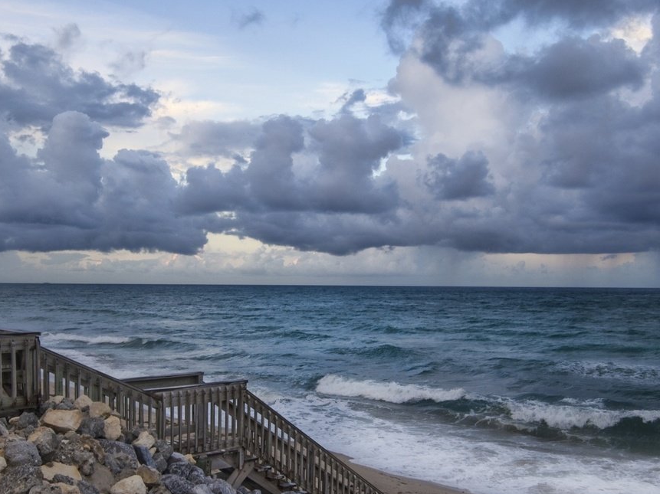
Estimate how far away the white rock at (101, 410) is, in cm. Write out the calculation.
Endpoints: (88, 410), (112, 410)
True span ≈ 30.4 cm
Span in the image = 112 - 88 = 24 px
Focal length ≈ 640 px
Depth = focal length × true span / span in the image = 640 × 30.4 / 24 = 810.7 cm
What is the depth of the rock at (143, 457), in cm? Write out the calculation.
Endpoints: (132, 445), (154, 466)
True span ≈ 36.6 cm
Span in the image = √((154 - 132)² + (466 - 445)²) = 30 px
Depth = focal length × true span / span in the image = 640 × 36.6 / 30 = 780.8 cm
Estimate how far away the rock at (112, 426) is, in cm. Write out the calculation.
Endpoints: (112, 415), (112, 440)
True span ≈ 30.6 cm
Span in the image = 440 - 415 = 25 px
Depth = focal length × true span / span in the image = 640 × 30.6 / 25 = 783.4 cm
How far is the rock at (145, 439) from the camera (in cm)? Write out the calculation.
Endpoints: (147, 431), (135, 446)
True span ≈ 24.1 cm
Span in the image = √((147 - 135)² + (446 - 431)²) = 19 px
Depth = focal length × true span / span in the image = 640 × 24.1 / 19 = 811.8 cm
